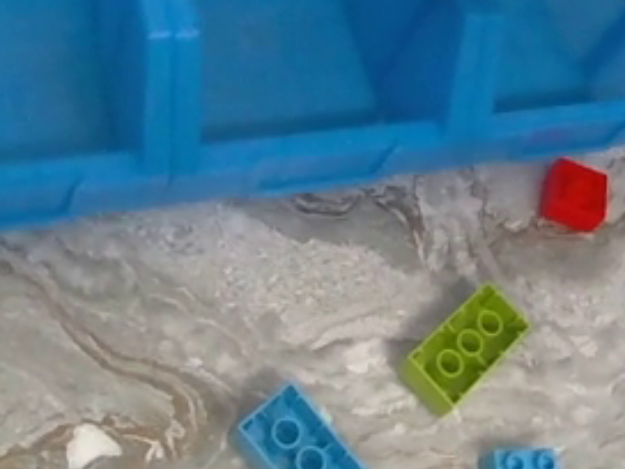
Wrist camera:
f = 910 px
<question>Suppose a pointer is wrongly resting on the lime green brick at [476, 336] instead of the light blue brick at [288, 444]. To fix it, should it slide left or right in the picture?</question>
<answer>left</answer>
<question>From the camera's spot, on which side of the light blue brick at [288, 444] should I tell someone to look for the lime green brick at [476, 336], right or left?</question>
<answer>right</answer>
